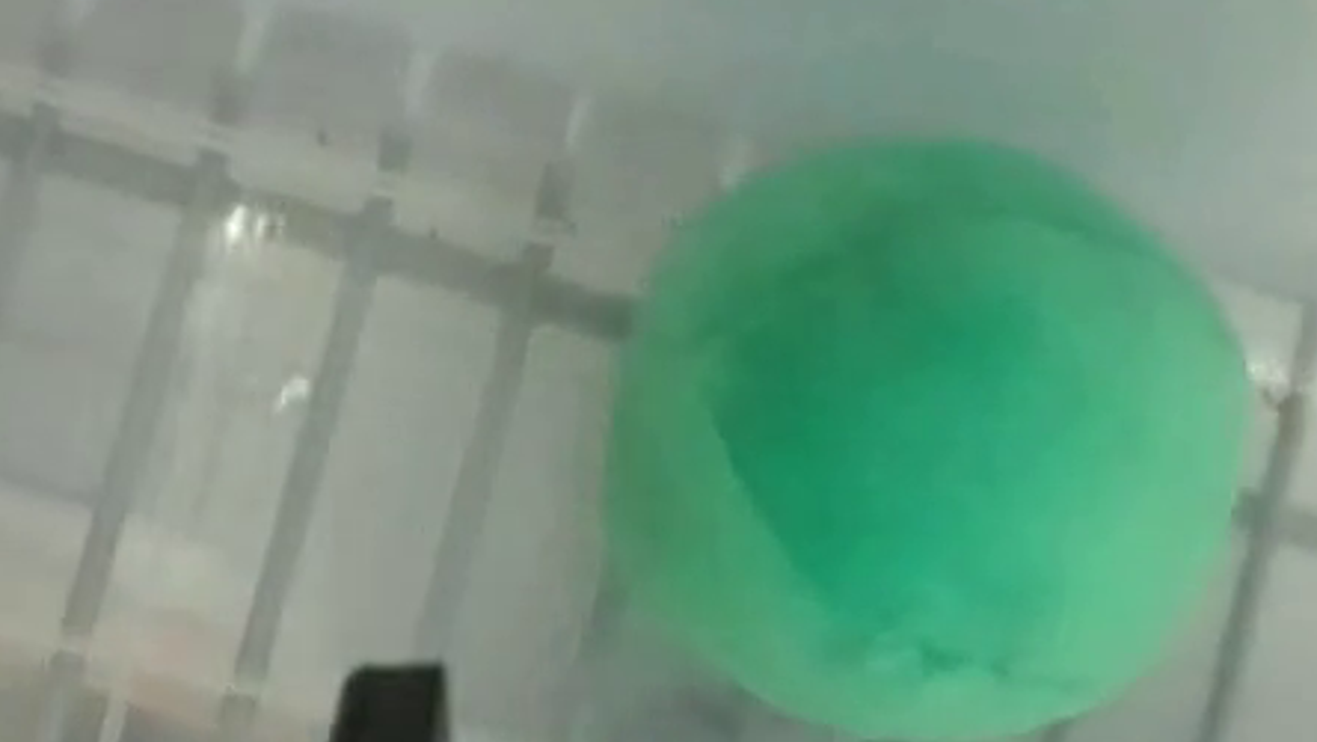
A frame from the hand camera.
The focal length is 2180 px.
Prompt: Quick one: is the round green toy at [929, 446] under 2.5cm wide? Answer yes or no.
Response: no

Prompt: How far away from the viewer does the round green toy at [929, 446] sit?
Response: 20.0cm

